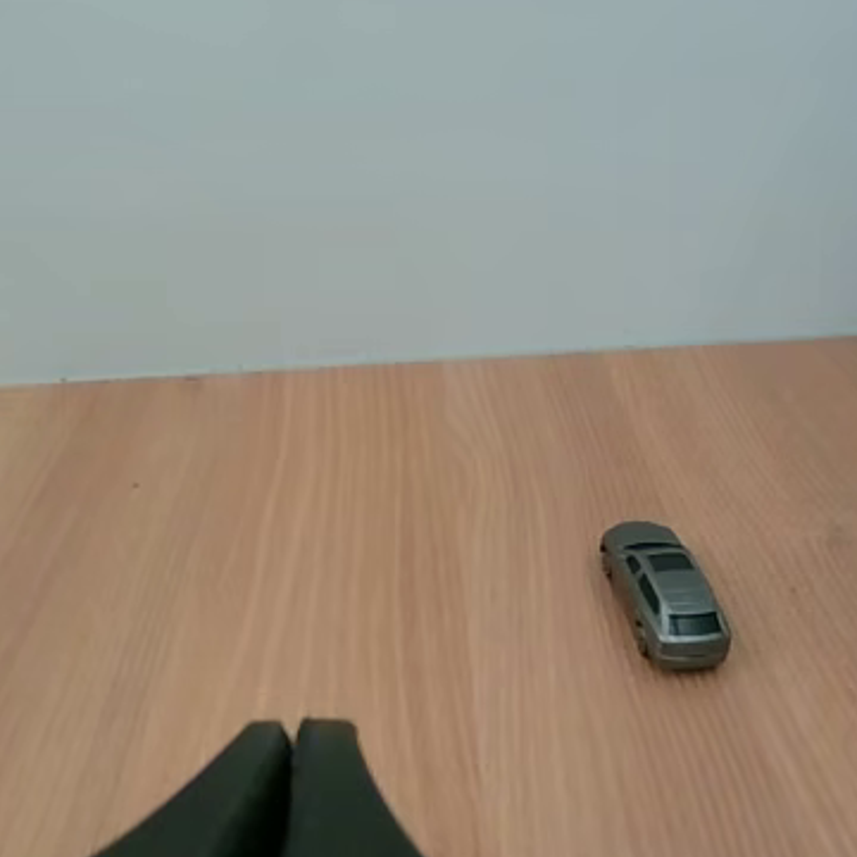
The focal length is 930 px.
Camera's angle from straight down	59 deg
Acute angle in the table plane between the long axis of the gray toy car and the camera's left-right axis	79 deg
